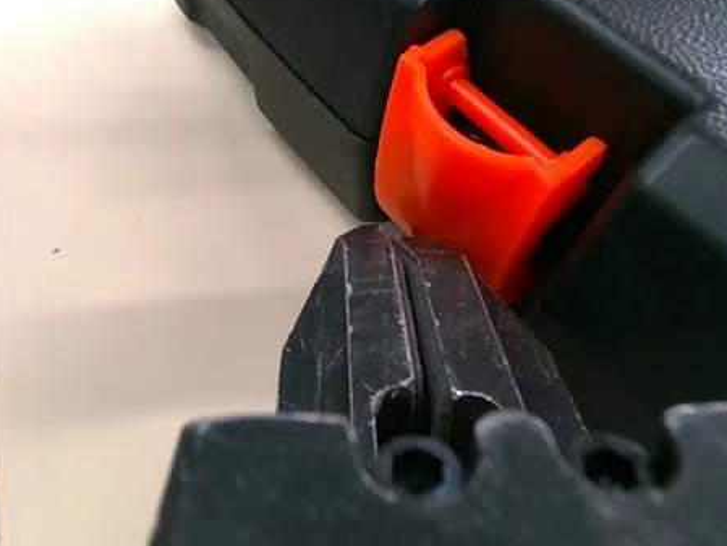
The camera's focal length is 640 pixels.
<question>From the camera's point of view, is the orange latch at 484,162 more than 2 inches away?
a) No b) Yes</question>
<answer>b</answer>
<question>Okay, how far behind the spot at 319,81 does the spot at 279,195 sit?
a) 4.3 inches b) 2.1 inches c) 8.8 inches d) 1.0 inches</question>
<answer>d</answer>
<question>If you measured straight from the spot at 531,381 to the orange latch at 484,162 with a ruler, what would you get?
a) 3.0 inches b) 5.1 inches c) 1.0 inches d) 1.8 inches</question>
<answer>c</answer>
<question>Q: distance between the spot at 161,28 and the spot at 279,195?
a) 4.4 inches b) 8.1 inches c) 2.4 inches</question>
<answer>c</answer>
<question>Need to know the nearer one: the spot at 161,28 or the spot at 531,381.
a) the spot at 531,381 b) the spot at 161,28</question>
<answer>a</answer>
<question>Tell which is farther away: the spot at 138,106 or the spot at 541,42.
a) the spot at 138,106 b) the spot at 541,42</question>
<answer>a</answer>
